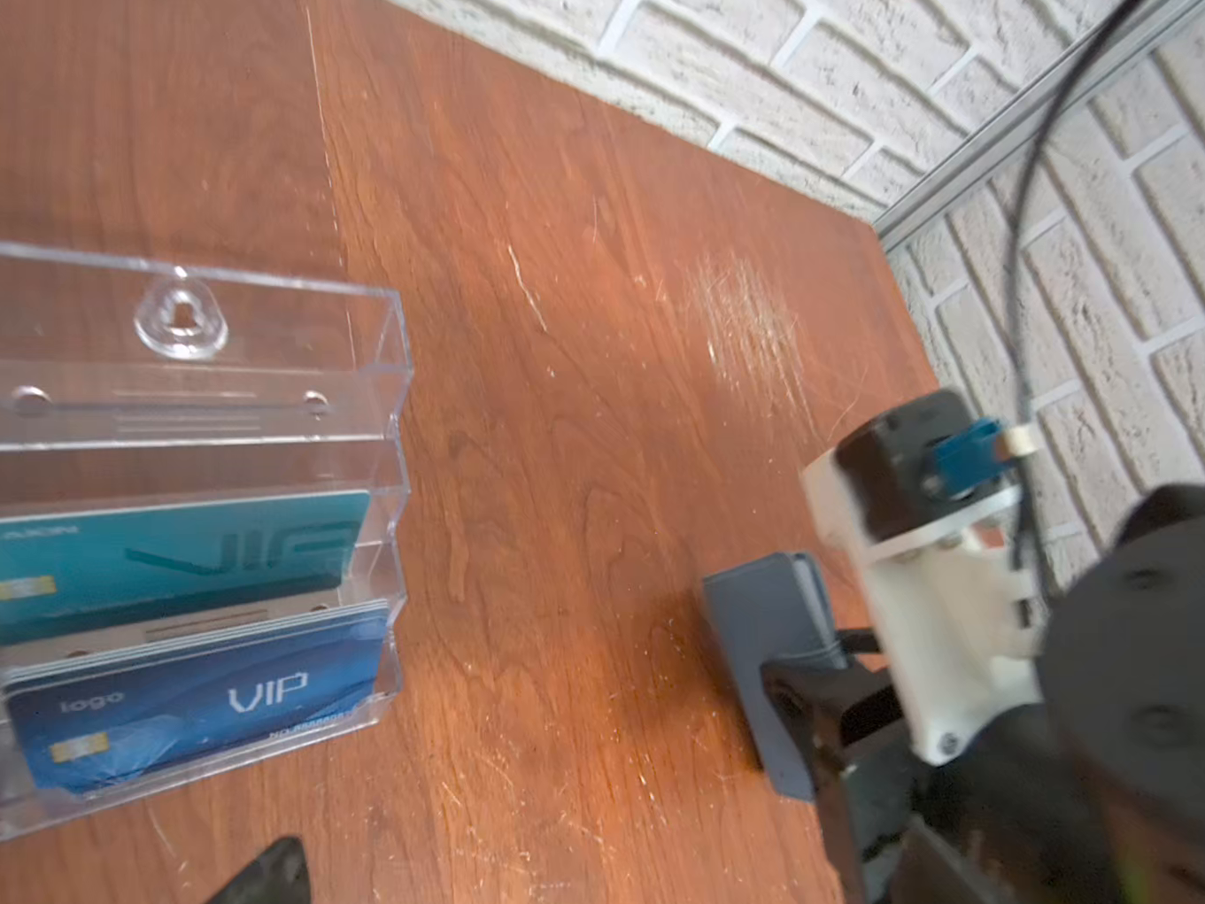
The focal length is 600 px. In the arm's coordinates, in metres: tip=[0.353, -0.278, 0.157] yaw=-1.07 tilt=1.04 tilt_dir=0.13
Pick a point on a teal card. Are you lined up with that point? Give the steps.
Teal card: at (159, 555)
Where the gripper would land if lowered straight down: (370, 858)
Offset right in the image ≈ -0.077 m
Offset up in the image ≈ 0.065 m
Image right, in the arm's axes = (cos(yaw), sin(yaw)) = (cos(-1.07), sin(-1.07)) = (0.480, -0.877)
Image up, in the arm's axes = (-sin(yaw), cos(yaw)) = (0.877, 0.480)
Move = offset right × image right + offset up × image up = -0.077 × (0.480, -0.877) + 0.065 × (0.877, 0.480) = (0.020, 0.099) m
Target = tip + move = (0.353, -0.278) + (0.020, 0.099) = (0.373, -0.179) m
Length of the move = √(0.020² + 0.099²) = 0.101 m
Lined up (within 0.02 m)? 0.101 ≥ 0.02, so no
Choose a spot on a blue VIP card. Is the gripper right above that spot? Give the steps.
Blue VIP card: at (193, 704)
Where the gripper would land if lowered straight down: (370, 858)
Offset right in the image ≈ -0.062 m
Offset up in the image ≈ 0.036 m
Image right, in the arm's axes = (cos(yaw), sin(yaw)) = (cos(-1.07), sin(-1.07)) = (0.480, -0.877)
Image up, in the arm's axes = (-sin(yaw), cos(yaw)) = (0.877, 0.480)
Move = offset right × image right + offset up × image up = -0.062 × (0.480, -0.877) + 0.036 × (0.877, 0.480) = (0.002, 0.072) m
Target = tip + move = (0.353, -0.278) + (0.002, 0.072) = (0.355, -0.206) m
Length of the move = √(0.002² + 0.072²) = 0.072 m
Lined up (within 0.02 m)? 0.072 ≥ 0.02, so no
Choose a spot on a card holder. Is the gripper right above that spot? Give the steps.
Card holder: at (767, 649)
Where the gripper would land if lowered straight down: (370, 858)
Offset right in the image ≈ 0.156 m
Offset up in the image ≈ 0.080 m
Image right, in the arm's axes = (cos(yaw), sin(yaw)) = (cos(-1.07), sin(-1.07)) = (0.480, -0.877)
Image up, in the arm's axes = (-sin(yaw), cos(yaw)) = (0.877, 0.480)
Move = offset right × image right + offset up × image up = 0.156 × (0.480, -0.877) + 0.080 × (0.877, 0.480) = (0.145, -0.098) m
Target = tip + move = (0.353, -0.278) + (0.145, -0.098) = (0.498, -0.376) m
Length of the move = √(0.145² + (-0.098)²) = 0.175 m
Lined up (within 0.02 m)? 0.175 ≥ 0.02, so no
